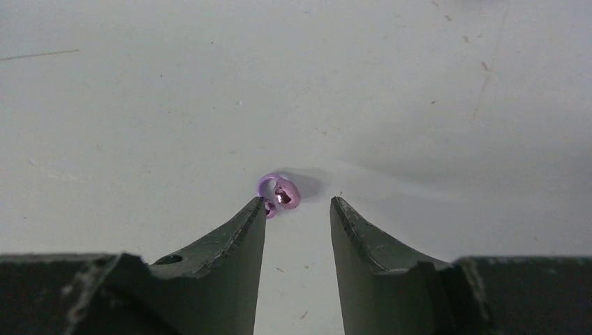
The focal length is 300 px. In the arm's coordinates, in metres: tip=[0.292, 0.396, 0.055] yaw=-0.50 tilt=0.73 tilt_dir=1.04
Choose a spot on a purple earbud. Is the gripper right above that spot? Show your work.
Purple earbud: pixel (286, 193)
Going straight down, the gripper lands at: (296, 190)
Offset right in the picture ≈ -0.006 m
Offset up in the picture ≈ -0.002 m
Picture right, in the arm's axes = (cos(yaw), sin(yaw)) = (cos(-0.50), sin(-0.50)) = (0.878, -0.479)
Picture up, in the arm's axes = (-sin(yaw), cos(yaw)) = (0.479, 0.878)
Move = offset right × picture right + offset up × picture up = -0.006 × (0.878, -0.479) + (-0.002) × (0.479, 0.878) = (-0.006, 0.001) m
Goal = tip + move = (0.292, 0.396) + (-0.006, 0.001) = (0.286, 0.397) m
Length of the move = √((-0.006)² + 0.001²) = 0.006 m
Lined up (within 0.02 m)? 0.006 < 0.02, so yes
